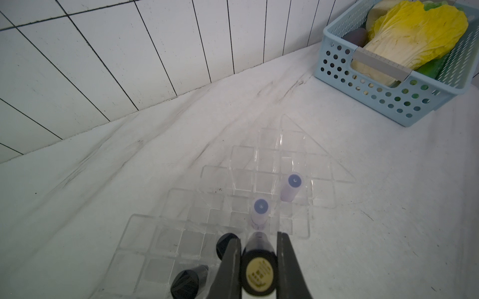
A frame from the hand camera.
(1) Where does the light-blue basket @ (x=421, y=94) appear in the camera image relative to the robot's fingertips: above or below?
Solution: Above.
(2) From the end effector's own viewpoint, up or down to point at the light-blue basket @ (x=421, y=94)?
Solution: Up.
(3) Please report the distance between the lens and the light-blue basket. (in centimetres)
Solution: About 23.3 centimeters.
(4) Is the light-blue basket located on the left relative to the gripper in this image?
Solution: No.
